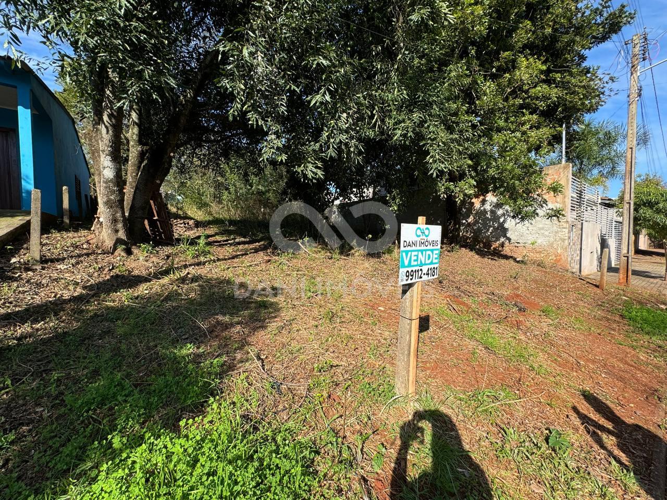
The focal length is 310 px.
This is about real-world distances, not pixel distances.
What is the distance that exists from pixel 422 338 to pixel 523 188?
552 cm

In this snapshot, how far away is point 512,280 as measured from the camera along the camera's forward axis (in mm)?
7402

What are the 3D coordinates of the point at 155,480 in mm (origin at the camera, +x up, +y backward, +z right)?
(-1338, -1773, -1032)

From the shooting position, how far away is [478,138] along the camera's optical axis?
7168 mm

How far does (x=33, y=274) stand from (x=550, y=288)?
977 centimetres

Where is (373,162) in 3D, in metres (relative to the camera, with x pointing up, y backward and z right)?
(2.21, -7.70, 1.02)

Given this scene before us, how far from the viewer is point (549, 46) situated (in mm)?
8828

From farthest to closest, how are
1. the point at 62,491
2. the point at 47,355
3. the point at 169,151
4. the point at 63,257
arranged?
the point at 169,151, the point at 63,257, the point at 47,355, the point at 62,491

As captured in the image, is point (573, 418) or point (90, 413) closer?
point (90, 413)

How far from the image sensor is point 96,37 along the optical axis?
3594 mm

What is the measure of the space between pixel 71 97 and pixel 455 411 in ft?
56.3

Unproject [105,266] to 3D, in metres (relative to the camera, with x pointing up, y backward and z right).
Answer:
(-0.26, -4.73, -3.54)

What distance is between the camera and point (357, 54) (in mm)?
6039

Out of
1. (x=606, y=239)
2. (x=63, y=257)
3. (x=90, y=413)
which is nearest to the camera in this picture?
(x=90, y=413)

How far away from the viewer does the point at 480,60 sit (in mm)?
8523

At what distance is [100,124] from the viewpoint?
5.10 metres

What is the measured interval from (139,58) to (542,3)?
1018 centimetres

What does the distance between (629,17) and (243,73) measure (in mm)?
11332

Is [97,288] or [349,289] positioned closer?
[97,288]

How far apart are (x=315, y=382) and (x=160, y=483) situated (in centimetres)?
141

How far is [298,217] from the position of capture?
33.5 feet

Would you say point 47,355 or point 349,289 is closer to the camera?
point 47,355

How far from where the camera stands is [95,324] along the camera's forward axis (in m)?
3.39
